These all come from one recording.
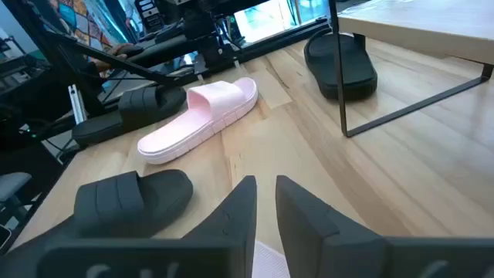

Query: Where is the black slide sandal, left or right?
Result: left
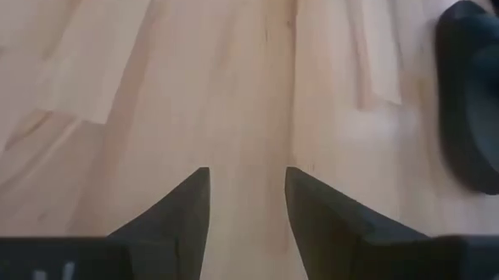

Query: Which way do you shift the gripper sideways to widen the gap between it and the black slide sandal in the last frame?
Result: left
